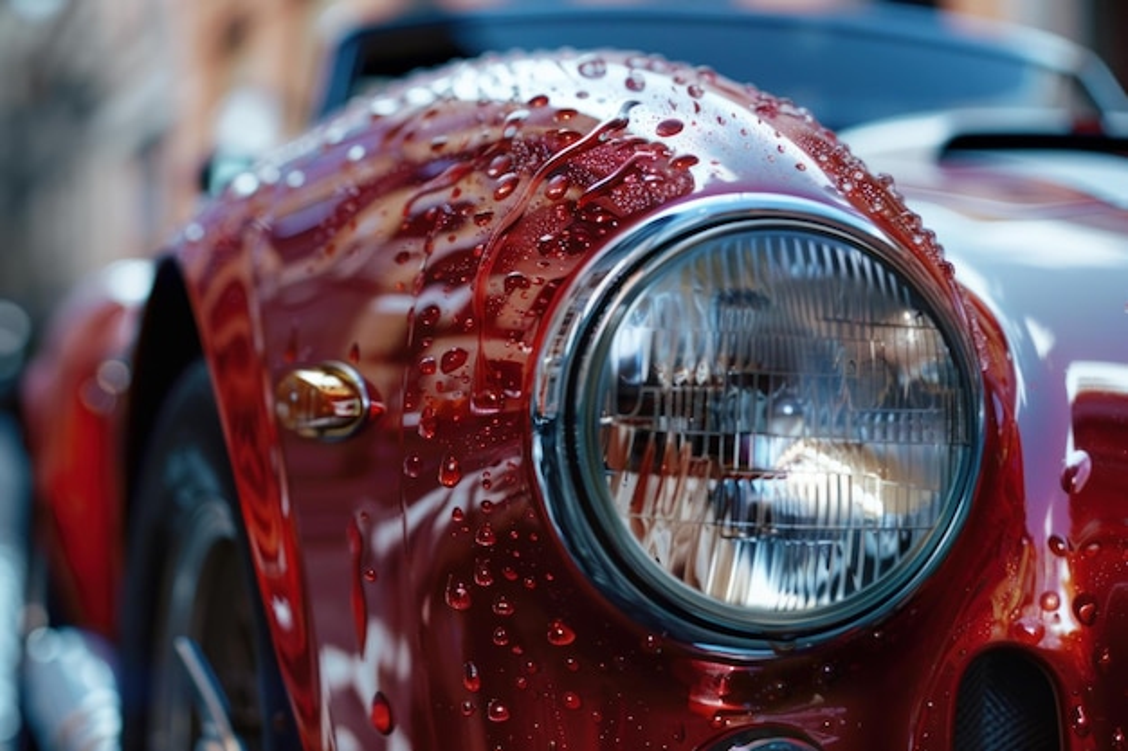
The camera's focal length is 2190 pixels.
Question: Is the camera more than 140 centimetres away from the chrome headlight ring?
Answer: no

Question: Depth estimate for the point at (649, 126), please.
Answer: 100.3 centimetres

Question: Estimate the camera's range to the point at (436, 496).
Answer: 95.4 centimetres

